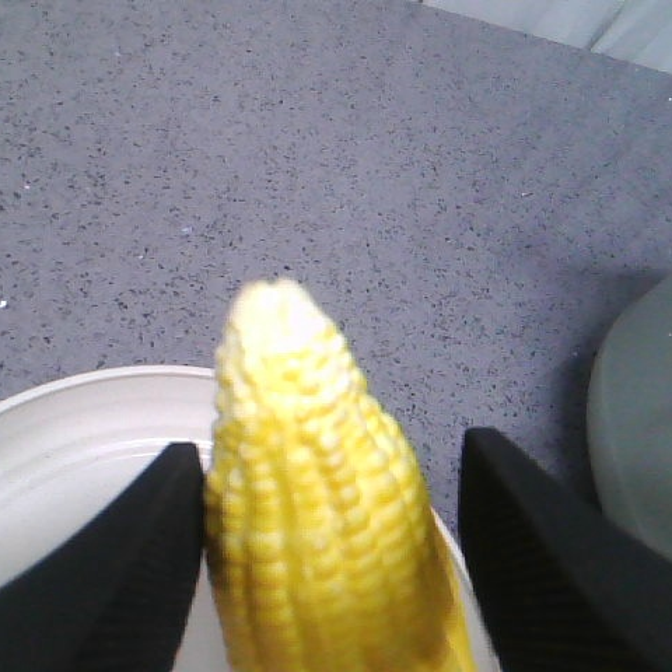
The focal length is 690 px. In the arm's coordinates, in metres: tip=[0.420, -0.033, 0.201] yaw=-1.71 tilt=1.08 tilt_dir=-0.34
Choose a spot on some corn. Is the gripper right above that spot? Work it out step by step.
Corn: pixel (333, 580)
Spot straight below the gripper: (330, 478)
Gap right in the image ≈ -0.001 m
Gap up in the image ≈ -0.017 m
Image right, in the arm's axes = (cos(yaw), sin(yaw)) = (cos(-1.71), sin(-1.71)) = (-0.139, -0.990)
Image up, in the arm's axes = (-sin(yaw), cos(yaw)) = (0.990, -0.139)
Move = gap right × image right + gap up × image up = -0.001 × (-0.139, -0.990) + (-0.017) × (0.990, -0.139) = (-0.017, 0.003) m
Goal = tip + move = (0.420, -0.033) + (-0.017, 0.003) = (0.403, -0.030) m
Length of the move = √((-0.017)² + 0.003²) = 0.017 m
Lined up (within 0.02 m)? 0.017 < 0.02, so yes
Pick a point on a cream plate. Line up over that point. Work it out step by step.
Cream plate: pixel (51, 454)
Spot straight below the gripper: (330, 478)
Gap right in the image ≈ -0.048 m
Gap up in the image ≈ 0.046 m
Image right, in the arm's axes = (cos(yaw), sin(yaw)) = (cos(-1.71), sin(-1.71)) = (-0.139, -0.990)
Image up, in the arm's axes = (-sin(yaw), cos(yaw)) = (0.990, -0.139)
Move = gap right × image right + gap up × image up = -0.048 × (-0.139, -0.990) + 0.046 × (0.990, -0.139) = (0.052, 0.041) m
Goal = tip + move = (0.420, -0.033) + (0.052, 0.041) = (0.472, 0.008) m
Length of the move = √(0.052² + 0.041²) = 0.066 m
Lined up already (within 0.02 m)? 0.066 ≥ 0.02, so no
